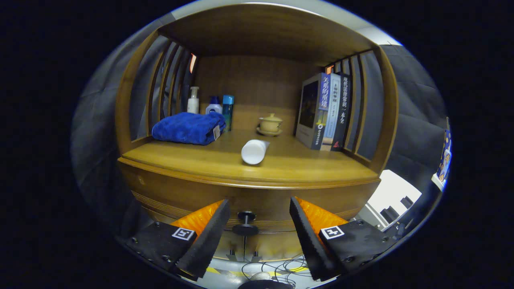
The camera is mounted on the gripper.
### How far away from the viewer does the blue towel sit?
a: 0.133 m
b: 0.270 m
b

### Out of the small pot and the white cylinder at (255, 147), which one is the farther away?
a: the small pot
b: the white cylinder
a

### What's the spatial distance between the white cylinder at (255, 147) and the blue towel at (186, 127)?
a: 0.702 m
b: 0.185 m
c: 0.361 m
d: 1.368 m
b

### Not the length, the width: how wide is the white cylinder at (255, 147)?
a: 0.121 m
b: 0.020 m
c: 0.067 m
d: 0.037 m
d

